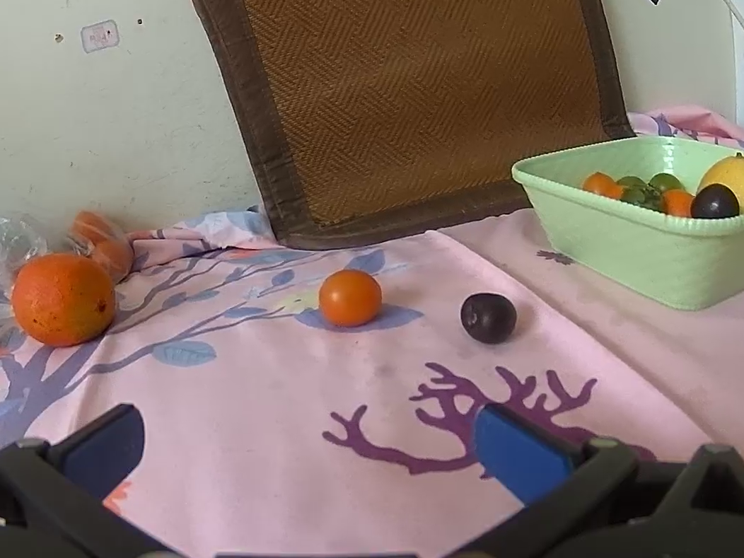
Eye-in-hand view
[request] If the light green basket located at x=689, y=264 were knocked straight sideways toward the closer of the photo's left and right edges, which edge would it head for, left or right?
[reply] right
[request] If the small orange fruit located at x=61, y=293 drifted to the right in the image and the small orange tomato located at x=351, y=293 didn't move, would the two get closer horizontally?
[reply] yes
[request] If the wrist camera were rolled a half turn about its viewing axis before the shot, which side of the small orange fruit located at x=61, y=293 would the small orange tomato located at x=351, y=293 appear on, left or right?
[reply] left
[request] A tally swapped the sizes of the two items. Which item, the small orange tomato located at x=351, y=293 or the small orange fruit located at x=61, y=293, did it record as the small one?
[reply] the small orange fruit
